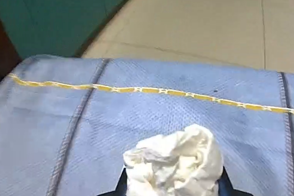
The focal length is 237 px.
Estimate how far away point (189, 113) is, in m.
0.174
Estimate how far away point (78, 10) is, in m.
0.735
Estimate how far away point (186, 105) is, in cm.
17.9
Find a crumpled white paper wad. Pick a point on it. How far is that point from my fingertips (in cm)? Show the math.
Where the fingertips would meet: pixel (177, 179), depth: about 12.9 cm
Crumpled white paper wad: pixel (175, 184), depth: about 10.3 cm
Forward = object depth - fingertip depth = 10.3 - 12.9 = -2.6 cm
Right of the fingertips: about -0.1 cm
Down from the fingertips: about -0.5 cm
Straight-line distance = sqrt(forward^2 + right^2 + down^2) = sqrt((-2.6)^2 + (-0.1)^2 + (-0.5)^2) = 2.6 cm
